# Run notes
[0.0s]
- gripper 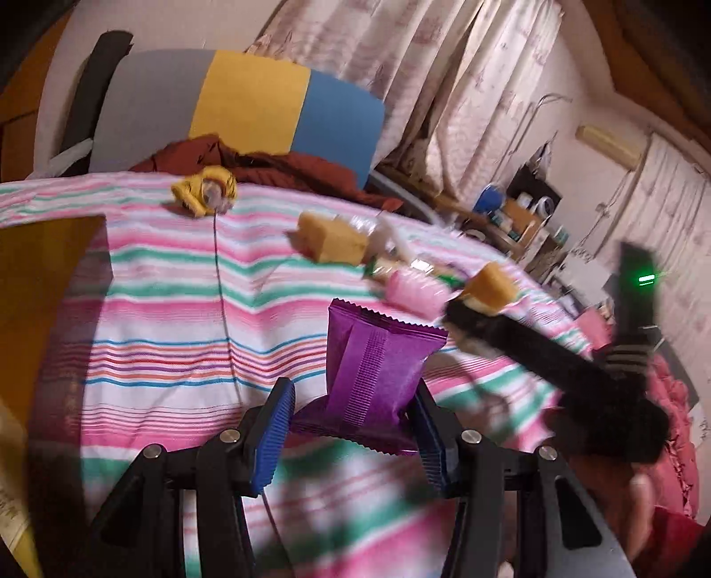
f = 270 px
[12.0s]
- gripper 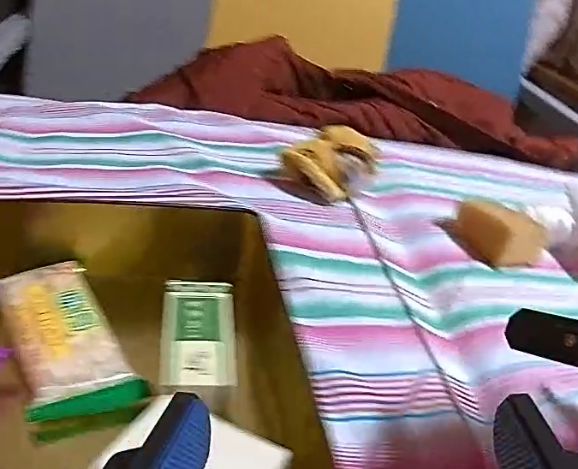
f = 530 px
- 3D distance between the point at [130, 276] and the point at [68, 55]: 32.3 inches
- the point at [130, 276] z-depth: 12.3 inches
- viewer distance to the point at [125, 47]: 38.1 inches
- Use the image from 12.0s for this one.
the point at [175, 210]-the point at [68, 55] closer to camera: the point at [175, 210]
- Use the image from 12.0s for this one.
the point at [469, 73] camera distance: 44.6 inches
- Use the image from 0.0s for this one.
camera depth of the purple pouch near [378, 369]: 3.9 inches
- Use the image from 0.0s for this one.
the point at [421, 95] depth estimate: 40.1 inches
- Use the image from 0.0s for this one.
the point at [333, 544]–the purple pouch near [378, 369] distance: 3.4 inches
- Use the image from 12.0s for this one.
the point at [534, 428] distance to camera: 3.5 inches
